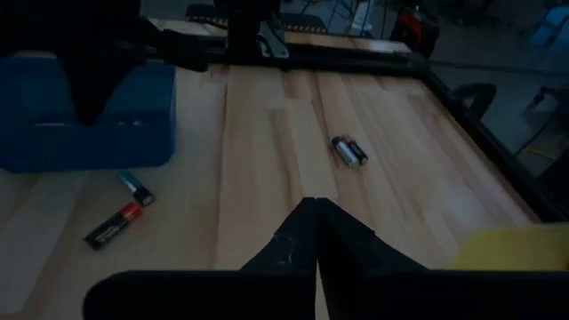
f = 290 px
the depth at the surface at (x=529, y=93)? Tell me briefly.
The surface at (x=529, y=93) sits 2577 mm from the camera.
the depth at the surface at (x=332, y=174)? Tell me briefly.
The surface at (x=332, y=174) sits 359 mm from the camera.
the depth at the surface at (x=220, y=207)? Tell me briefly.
The surface at (x=220, y=207) sits 302 mm from the camera.
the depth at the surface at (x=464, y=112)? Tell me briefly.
The surface at (x=464, y=112) sits 487 mm from the camera.
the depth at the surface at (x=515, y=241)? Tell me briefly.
The surface at (x=515, y=241) sits 261 mm from the camera.
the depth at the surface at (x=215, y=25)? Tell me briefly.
The surface at (x=215, y=25) sits 621 mm from the camera.
